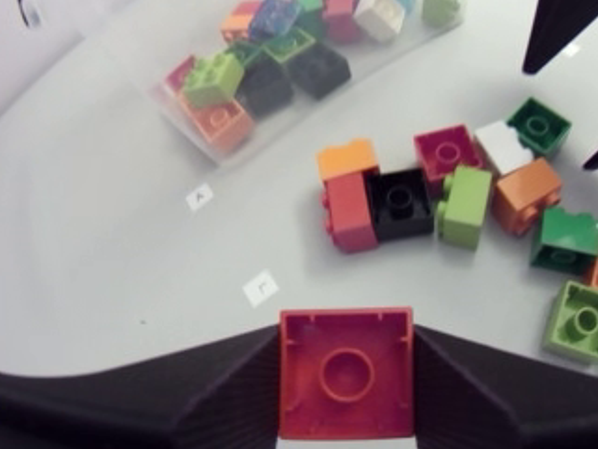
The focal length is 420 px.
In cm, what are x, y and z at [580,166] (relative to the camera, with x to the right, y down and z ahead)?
(16.8, -3.5, 21.2)

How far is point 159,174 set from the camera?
308 millimetres

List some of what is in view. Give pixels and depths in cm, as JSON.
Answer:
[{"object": "red brick", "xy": [347, 371], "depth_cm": 9.5}]

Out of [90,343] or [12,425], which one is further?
[90,343]

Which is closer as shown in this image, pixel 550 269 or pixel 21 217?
pixel 550 269

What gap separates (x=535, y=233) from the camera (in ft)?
0.637

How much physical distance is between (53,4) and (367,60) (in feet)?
0.681

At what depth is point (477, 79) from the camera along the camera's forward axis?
0.858ft

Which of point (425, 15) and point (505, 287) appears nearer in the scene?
point (505, 287)

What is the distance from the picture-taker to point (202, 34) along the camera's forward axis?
191 millimetres

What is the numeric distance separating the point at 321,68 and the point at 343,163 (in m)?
0.075

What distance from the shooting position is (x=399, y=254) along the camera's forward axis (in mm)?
224

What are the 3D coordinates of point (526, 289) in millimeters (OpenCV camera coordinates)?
(117, 34, 194)

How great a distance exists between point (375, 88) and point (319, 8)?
84 millimetres

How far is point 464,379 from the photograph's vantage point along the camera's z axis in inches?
2.42

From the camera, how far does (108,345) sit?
0.256 metres

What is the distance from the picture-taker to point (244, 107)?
0.249 meters

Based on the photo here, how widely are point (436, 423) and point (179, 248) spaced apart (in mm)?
226
